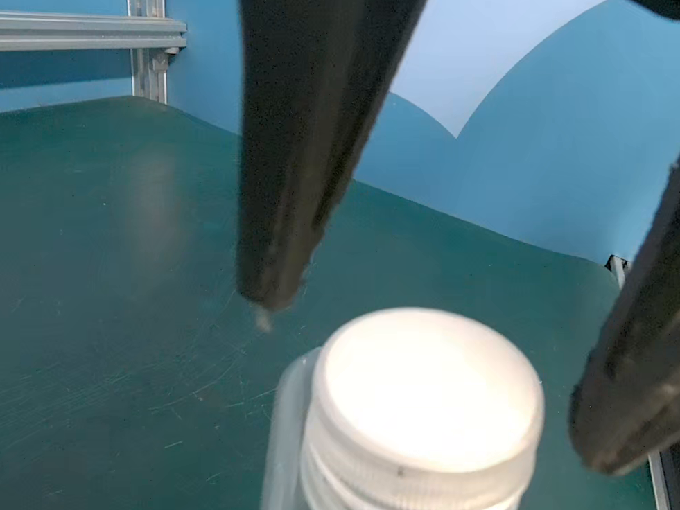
How far is the spot at column 635, row 435 from me, looking through this camera? about 7.4 centimeters
Does the spot at column 374, row 452 appear closer to the camera than the spot at column 567, row 162 in this picture? Reply YES or NO. YES
For the log: distance between the spot at column 374, row 452 and the spot at column 567, row 162? about 53.0 centimeters
Range to the spot at column 482, row 238? about 50.7 centimeters
Is the spot at column 597, row 46 more remote from the camera than the spot at column 48, row 473? Reply YES or NO. YES
How much distance separates the camera from the spot at column 147, row 441? about 24.5 centimeters
